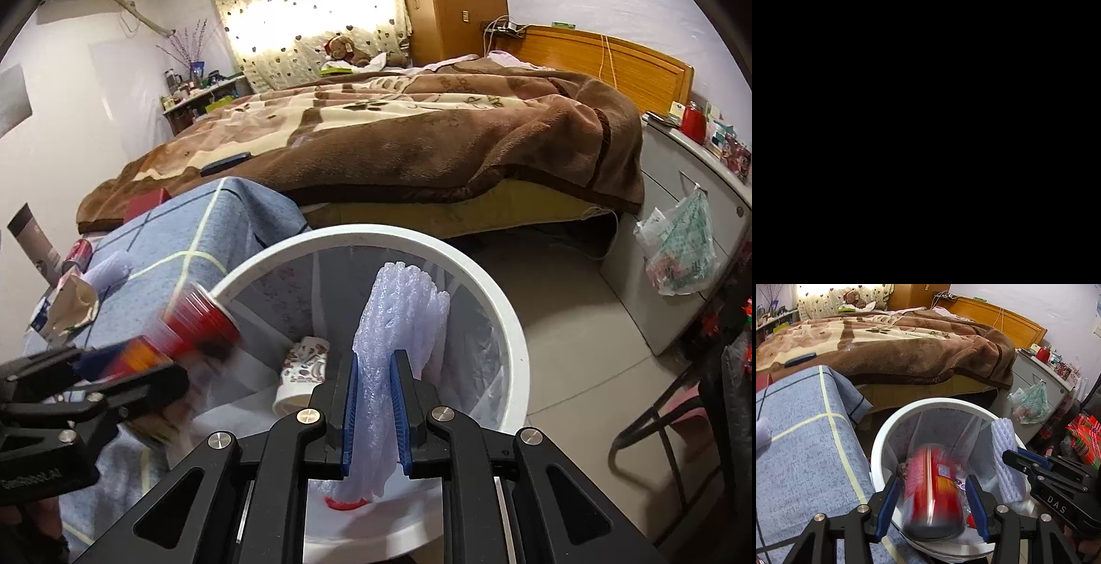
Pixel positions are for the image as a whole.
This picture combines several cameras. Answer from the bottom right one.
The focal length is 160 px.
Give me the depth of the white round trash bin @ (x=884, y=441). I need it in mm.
184 mm

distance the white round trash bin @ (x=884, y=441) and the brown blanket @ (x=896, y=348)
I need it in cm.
45.9 cm

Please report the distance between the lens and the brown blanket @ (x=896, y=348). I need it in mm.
522 mm

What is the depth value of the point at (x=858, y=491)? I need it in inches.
5.4 in

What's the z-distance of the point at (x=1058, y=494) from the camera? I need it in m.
0.074 m

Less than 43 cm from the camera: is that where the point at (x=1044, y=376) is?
no

